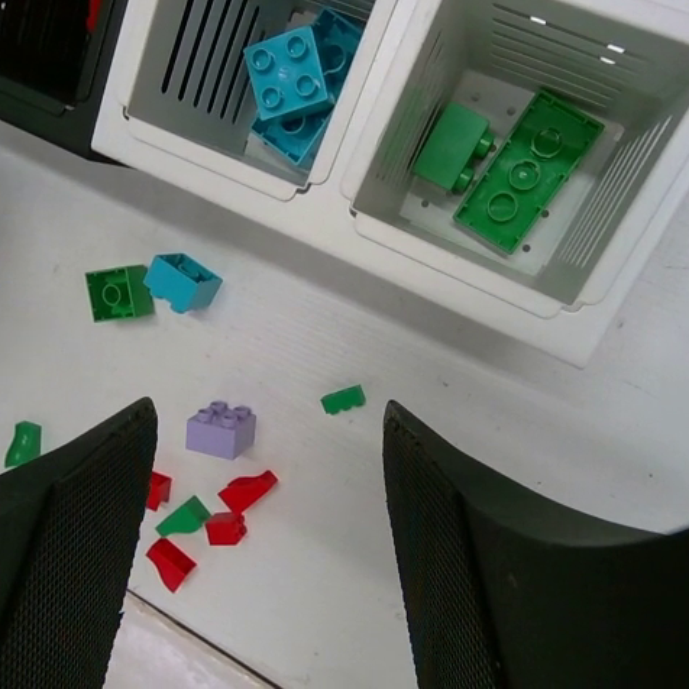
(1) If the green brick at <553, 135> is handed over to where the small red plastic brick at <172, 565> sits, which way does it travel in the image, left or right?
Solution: Left
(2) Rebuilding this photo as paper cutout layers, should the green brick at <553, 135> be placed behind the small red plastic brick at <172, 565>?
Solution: No
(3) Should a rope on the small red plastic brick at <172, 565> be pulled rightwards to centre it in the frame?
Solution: Yes
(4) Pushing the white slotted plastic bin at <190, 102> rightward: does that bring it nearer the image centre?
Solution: Yes
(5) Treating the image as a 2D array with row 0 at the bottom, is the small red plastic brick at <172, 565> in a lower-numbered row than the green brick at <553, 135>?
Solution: Yes
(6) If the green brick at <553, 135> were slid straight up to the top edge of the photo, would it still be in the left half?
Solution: No
